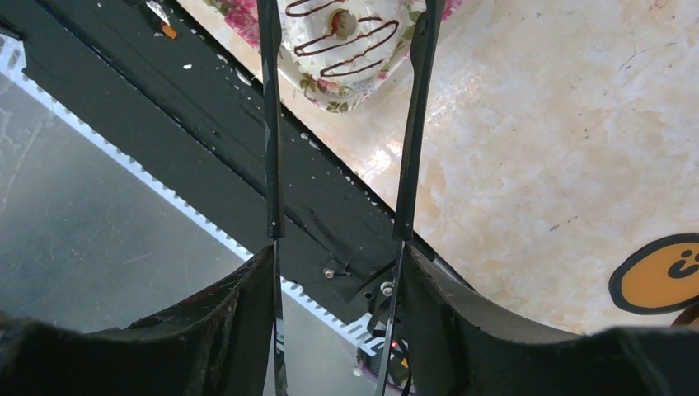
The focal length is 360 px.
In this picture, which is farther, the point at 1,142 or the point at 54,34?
the point at 1,142

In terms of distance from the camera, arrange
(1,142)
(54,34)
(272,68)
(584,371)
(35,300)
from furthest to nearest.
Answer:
(35,300)
(1,142)
(54,34)
(272,68)
(584,371)

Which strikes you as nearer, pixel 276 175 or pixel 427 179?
pixel 276 175

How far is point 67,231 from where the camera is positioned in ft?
1.056

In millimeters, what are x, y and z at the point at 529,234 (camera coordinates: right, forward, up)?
(146, 289, -28)

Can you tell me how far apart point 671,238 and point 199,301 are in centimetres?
34.7

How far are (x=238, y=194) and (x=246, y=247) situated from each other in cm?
5.2

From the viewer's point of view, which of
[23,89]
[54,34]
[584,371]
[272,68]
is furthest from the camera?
[23,89]

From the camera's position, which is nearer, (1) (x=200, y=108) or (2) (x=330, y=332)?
(1) (x=200, y=108)

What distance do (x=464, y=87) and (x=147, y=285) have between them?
0.334 m

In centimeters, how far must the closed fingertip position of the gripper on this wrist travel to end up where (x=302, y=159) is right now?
13.7

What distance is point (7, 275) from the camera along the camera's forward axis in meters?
0.356

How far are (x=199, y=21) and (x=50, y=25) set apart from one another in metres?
0.102

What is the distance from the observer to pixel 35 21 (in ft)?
0.778

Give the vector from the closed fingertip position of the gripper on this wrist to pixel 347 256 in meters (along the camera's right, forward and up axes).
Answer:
(0.002, 0.161, -0.029)

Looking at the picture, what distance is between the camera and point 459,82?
237mm

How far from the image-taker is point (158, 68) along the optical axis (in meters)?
0.249

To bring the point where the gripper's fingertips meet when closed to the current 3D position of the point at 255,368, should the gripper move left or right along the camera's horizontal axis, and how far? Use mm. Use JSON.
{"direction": "left", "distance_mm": 24}

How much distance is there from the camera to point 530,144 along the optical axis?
25.3 cm

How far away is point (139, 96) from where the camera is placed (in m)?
0.256

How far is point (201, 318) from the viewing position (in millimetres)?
72

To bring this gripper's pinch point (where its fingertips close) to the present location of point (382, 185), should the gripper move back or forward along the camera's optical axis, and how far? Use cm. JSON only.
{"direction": "forward", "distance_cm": 13.0}

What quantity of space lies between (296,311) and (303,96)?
0.206m

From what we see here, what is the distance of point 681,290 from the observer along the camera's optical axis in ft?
0.982

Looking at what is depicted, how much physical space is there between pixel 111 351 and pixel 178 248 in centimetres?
30.6

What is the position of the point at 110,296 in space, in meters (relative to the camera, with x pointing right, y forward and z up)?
(-0.243, 0.357, -0.097)

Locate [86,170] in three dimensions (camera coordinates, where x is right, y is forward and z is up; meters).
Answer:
(-0.217, 0.290, 0.025)
